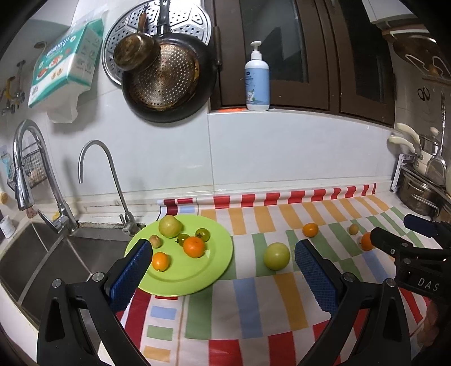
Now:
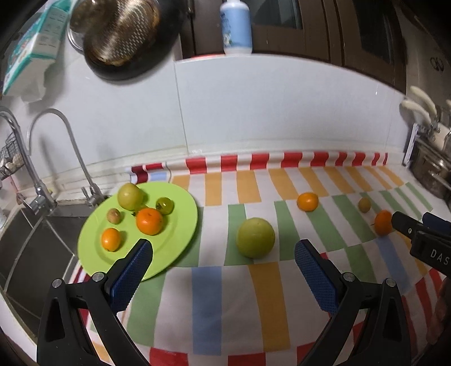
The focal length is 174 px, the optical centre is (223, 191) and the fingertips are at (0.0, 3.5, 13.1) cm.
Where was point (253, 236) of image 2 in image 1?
[277, 255]
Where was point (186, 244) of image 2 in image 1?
[228, 263]
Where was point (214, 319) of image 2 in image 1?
[254, 313]
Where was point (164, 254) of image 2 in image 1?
[209, 271]
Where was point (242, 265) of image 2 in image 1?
[268, 276]
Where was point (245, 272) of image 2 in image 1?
[271, 280]
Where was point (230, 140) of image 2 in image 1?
[249, 181]
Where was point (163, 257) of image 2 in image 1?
[209, 273]
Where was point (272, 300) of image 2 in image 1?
[291, 297]
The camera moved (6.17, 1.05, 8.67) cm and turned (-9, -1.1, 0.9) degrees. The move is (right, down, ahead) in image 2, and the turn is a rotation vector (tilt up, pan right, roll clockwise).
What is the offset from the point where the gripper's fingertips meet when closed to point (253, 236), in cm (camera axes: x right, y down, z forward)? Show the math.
Match in image 1: (277, 255)
Lens distortion: too large to triangulate
Estimated depth ≈ 18.8 cm
Right of the camera ≈ 3.4 cm
Down from the camera ≈ 5.1 cm
Offset = (right, down, depth) - fingertips = (3.4, 5.1, 18.8) - (0.0, 3.5, 13.1) = (3.4, 1.6, 5.7) cm
Between the fingers? no
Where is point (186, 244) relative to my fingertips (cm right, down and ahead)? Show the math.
Match in image 1: (228, 263)
Lens distortion: small
With the camera's turn undone = (228, 263) rotated by (9, 1.1, -0.9) degrees = (232, 233)
Shift in x = 232 - 186 = 46 px
Pixels from centre = 232 - 223 = 9 px
Depth = (focal length · move right - pixels from centre · move ahead) / shift = (174 · 6.17 - 9 · 8.67) / 46 = (1073.58 - 78.03) / 46 = 995.55 / 46 = 21.6 cm
Right of the camera ≈ -4.8 cm
Down from the camera ≈ 6.9 cm
Offset = (right, down, depth) - fingertips = (-4.8, 6.9, 21.6) - (0.0, 3.5, 13.1) = (-4.8, 3.4, 8.5) cm
Between the fingers? no
